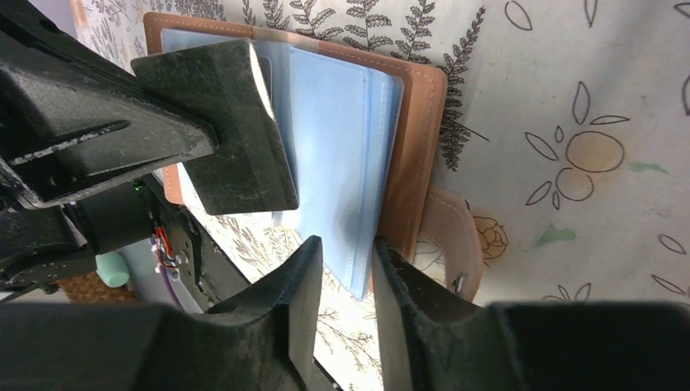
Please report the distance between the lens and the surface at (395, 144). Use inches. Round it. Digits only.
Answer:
5
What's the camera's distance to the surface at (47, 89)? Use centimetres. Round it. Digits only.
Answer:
14
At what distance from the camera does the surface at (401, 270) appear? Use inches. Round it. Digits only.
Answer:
4
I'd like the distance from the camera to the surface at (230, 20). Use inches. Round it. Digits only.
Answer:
7
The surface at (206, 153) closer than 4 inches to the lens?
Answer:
No
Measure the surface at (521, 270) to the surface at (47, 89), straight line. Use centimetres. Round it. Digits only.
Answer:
19
